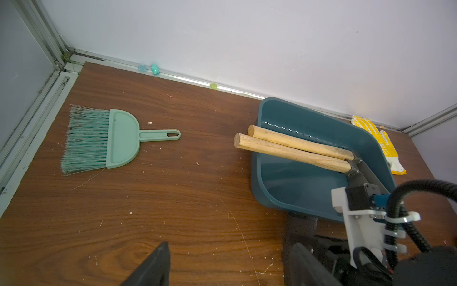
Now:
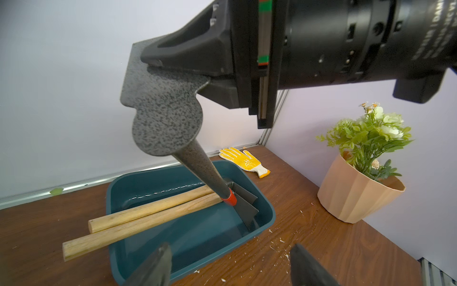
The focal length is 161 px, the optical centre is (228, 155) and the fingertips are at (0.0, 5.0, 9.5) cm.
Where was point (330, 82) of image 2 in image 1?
out of view
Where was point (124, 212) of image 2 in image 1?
[273, 133]
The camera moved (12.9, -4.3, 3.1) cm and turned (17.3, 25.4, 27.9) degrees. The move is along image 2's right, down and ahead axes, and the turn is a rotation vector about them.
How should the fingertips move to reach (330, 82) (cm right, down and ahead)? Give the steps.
Match in image 1: out of view, so can't triangulate
Depth ≈ 10.1 cm
Right of the camera ≈ 6.4 cm
Down from the camera ≈ -4.3 cm
From the fingertips = (right, down, depth) - fingertips = (6.4, -4.3, 10.1) - (0.0, 5.0, 9.5) = (6.4, -9.3, 0.6) cm
Is that point where the fingertips would close? no
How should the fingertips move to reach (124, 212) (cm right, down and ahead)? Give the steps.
Match in image 1: (273, 133)
Lens distortion: small
Without the rotation = (273, 133) rotated by (-17.3, -25.4, -27.9) degrees = (199, 180)
Disparity in x = 199 - 124 = 75 px
Pixels from centre = 199 - 228 = -29 px
Depth = (focal length · move right - pixels from centre · move ahead) / disparity = (161 · 12.9 - (-29) · 3.1) / 75 = (2076.9 - (-89.9)) / 75 = 2166.8 / 75 = 28.9 cm
Right of the camera ≈ -18.7 cm
Down from the camera ≈ 9.5 cm
From the fingertips = (right, down, depth) - fingertips = (-18.7, 9.5, 28.9) - (0.0, 5.0, 9.5) = (-18.7, 4.5, 19.4) cm
Is that point where the fingertips would close? no
